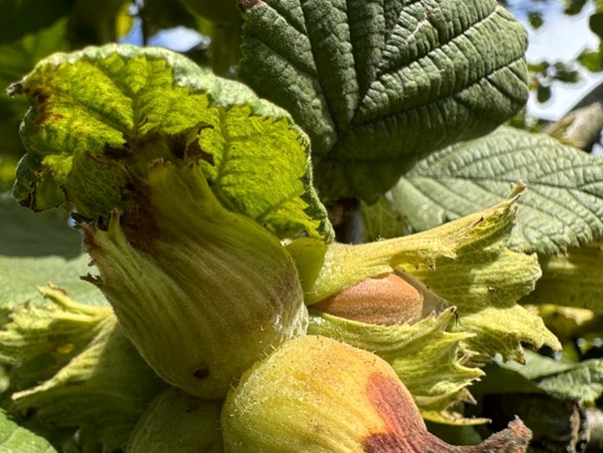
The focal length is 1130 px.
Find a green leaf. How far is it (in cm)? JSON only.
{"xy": [152, 131], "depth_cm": 13.5}
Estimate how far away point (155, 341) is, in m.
0.141
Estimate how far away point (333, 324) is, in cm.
15.3
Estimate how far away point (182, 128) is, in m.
0.139
